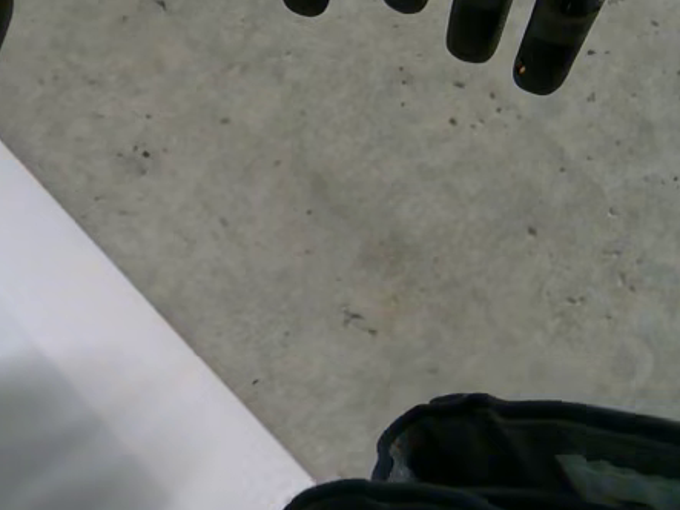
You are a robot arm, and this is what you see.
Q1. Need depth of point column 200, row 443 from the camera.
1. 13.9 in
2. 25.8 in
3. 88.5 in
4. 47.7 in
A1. 1. 13.9 in

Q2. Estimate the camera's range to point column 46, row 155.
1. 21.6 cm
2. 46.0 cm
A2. 2. 46.0 cm

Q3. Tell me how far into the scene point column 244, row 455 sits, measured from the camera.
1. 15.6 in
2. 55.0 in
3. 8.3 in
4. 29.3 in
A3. 1. 15.6 in

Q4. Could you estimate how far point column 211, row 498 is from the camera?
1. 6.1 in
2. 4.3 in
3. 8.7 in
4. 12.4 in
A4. 4. 12.4 in

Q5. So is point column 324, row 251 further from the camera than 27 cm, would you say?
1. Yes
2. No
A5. 1. Yes

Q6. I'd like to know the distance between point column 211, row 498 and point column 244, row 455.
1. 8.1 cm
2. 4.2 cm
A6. 1. 8.1 cm

